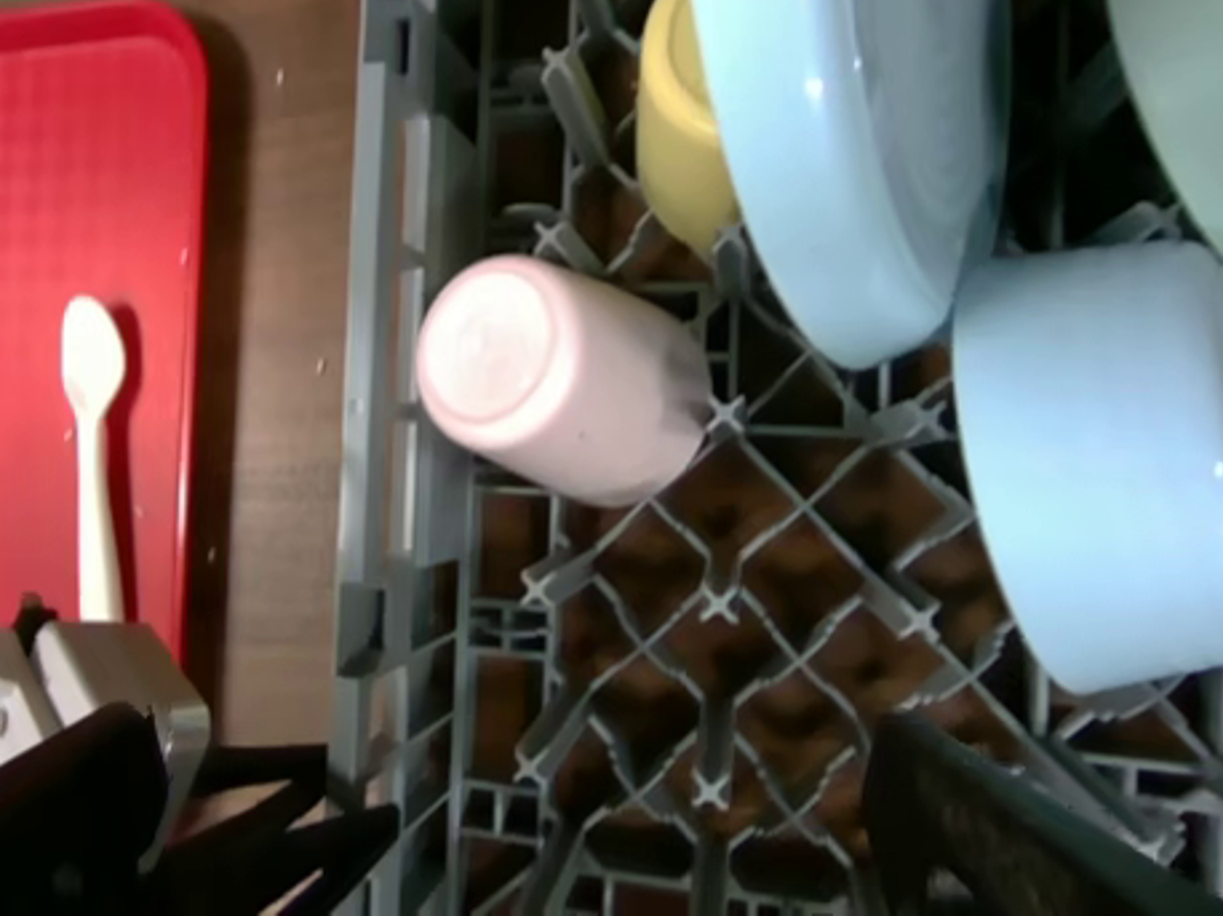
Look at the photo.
Is the small white-pink cup at (562, 369) too wide for a 10 centimeters grip? (yes/no)
No

What is the depth of the white plate at (853, 44) relative to the small white-pink cup at (562, 369), as seen from the camera: farther or closer?
Closer

Image-space vertical direction needed to move the white plate at (853, 44) onto the small white-pink cup at (562, 369): up or down?
Down

To be placed on the white plate at (853, 44), does the white plastic spoon at (94, 356) have to go down or up in the frame?
Up

